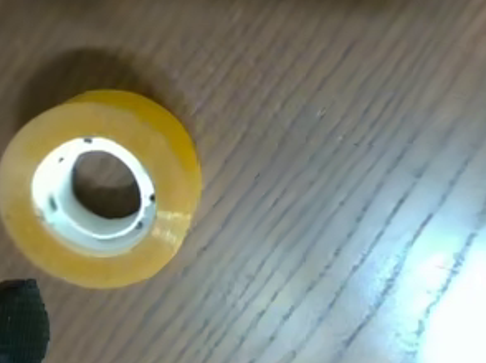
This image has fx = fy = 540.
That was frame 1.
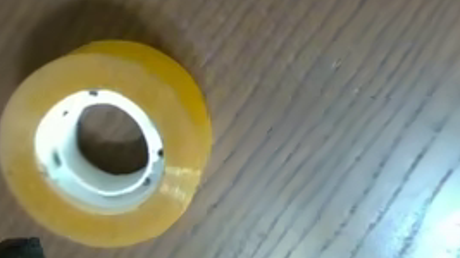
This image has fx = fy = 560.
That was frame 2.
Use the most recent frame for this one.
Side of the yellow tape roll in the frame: left.
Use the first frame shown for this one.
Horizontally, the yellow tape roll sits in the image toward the left.
